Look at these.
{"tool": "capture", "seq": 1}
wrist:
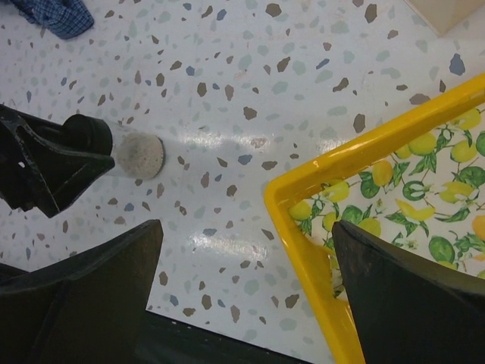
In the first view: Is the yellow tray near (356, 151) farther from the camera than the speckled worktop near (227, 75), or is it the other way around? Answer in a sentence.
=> Of the pair the yellow tray near (356, 151) and the speckled worktop near (227, 75), the one farther out is the speckled worktop.
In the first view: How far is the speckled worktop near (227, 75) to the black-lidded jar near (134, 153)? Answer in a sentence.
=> The Euclidean distance from the speckled worktop near (227, 75) to the black-lidded jar near (134, 153) measures 15.2cm.
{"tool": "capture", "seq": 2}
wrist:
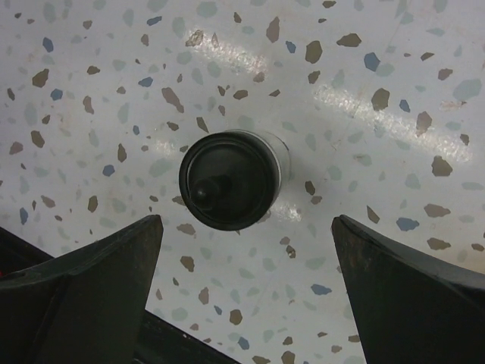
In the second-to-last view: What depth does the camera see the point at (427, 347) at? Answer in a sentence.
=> The depth of the point at (427, 347) is 7.1cm.
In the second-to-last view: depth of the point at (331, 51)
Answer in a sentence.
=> Looking through the camera, the point at (331, 51) is about 33.1cm away.
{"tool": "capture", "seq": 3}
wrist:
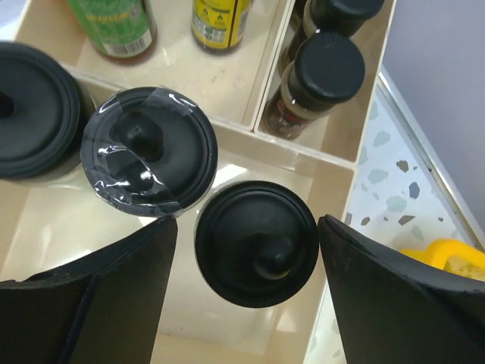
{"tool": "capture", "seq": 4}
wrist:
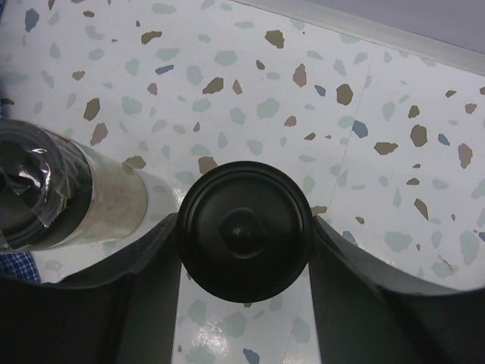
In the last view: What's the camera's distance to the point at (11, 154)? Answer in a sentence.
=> The range from the camera to the point at (11, 154) is 13.1cm.
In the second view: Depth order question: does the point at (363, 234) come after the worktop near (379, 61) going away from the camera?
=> No.
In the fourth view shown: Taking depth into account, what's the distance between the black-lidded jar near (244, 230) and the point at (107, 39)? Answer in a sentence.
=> From the black-lidded jar near (244, 230) to the point at (107, 39) it is 23.8cm.
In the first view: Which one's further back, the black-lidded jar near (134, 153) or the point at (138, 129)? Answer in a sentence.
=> Between the black-lidded jar near (134, 153) and the point at (138, 129), the more distant from the lens is the point at (138, 129).
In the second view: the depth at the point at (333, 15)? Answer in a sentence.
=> From where the picture was taken, the point at (333, 15) is about 25.1cm away.
